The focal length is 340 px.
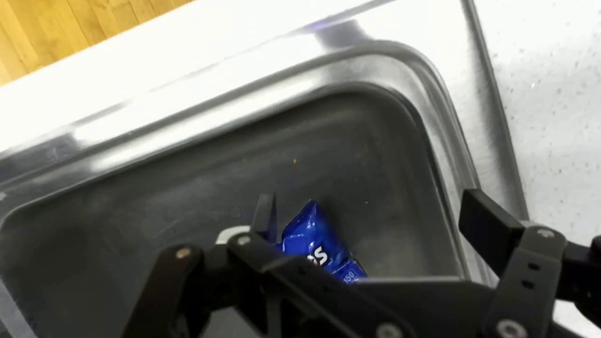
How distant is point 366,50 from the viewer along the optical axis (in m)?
0.219

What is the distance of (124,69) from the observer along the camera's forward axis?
0.757 feet

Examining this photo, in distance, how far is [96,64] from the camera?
0.231 metres

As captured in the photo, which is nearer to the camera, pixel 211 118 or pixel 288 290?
pixel 288 290

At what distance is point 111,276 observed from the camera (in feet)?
1.288

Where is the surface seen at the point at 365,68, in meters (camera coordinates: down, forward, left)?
(-0.063, 0.224, -0.040)

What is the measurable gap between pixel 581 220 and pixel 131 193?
16.37 inches

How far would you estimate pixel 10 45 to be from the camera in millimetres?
1078

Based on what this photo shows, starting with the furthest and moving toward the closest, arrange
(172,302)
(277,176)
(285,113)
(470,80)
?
(277,176)
(285,113)
(470,80)
(172,302)

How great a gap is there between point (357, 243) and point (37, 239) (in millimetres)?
317

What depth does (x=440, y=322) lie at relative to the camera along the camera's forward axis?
0.257 ft

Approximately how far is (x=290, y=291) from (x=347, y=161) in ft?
0.951

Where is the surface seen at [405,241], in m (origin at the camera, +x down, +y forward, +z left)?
(0.086, 0.389, -0.116)

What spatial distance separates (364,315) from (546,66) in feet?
0.731

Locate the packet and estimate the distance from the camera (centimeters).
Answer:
(317,239), 34.9 centimeters

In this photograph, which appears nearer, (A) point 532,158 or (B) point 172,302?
(B) point 172,302

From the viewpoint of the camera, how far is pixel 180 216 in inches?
15.59

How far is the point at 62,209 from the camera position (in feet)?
1.102
